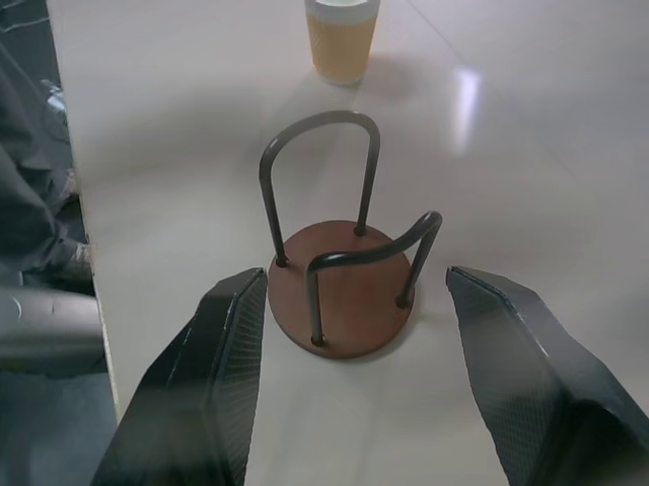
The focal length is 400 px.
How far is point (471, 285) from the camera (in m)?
0.090
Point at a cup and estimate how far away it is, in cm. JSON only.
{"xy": [341, 24], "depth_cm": 34.0}
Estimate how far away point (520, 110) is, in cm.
38.1
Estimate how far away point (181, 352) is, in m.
0.067
